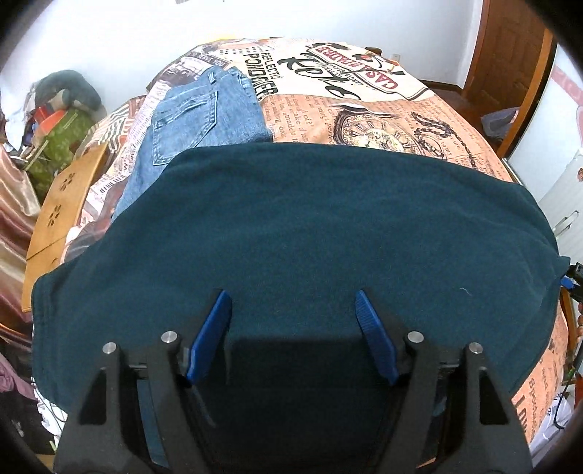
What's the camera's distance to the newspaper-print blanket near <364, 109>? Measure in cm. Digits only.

27.3

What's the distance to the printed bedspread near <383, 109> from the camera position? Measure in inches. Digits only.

11.9

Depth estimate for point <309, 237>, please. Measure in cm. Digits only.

14.4

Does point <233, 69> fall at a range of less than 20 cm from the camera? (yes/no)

no

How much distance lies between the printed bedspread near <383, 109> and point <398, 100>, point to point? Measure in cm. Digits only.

5.5

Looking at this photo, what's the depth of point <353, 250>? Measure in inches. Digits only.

5.4

